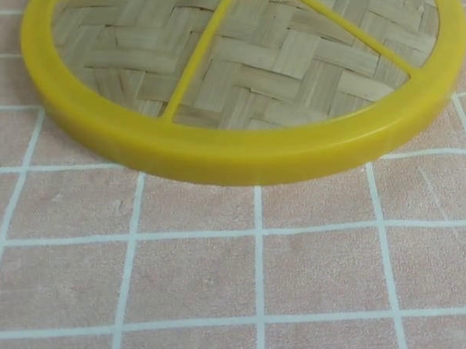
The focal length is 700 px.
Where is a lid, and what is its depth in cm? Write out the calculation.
Location: (244, 33)
Edges: (22, 46), (464, 46)
Span in pixels = 464 - 22 = 442 px
True span ≈ 20.9 cm
Distance = focal length × true span / span in pixels = 700 × 20.9 / 442 = 33.1 cm
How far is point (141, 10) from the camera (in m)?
0.34
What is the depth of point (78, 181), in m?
0.29
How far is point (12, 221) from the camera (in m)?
0.28
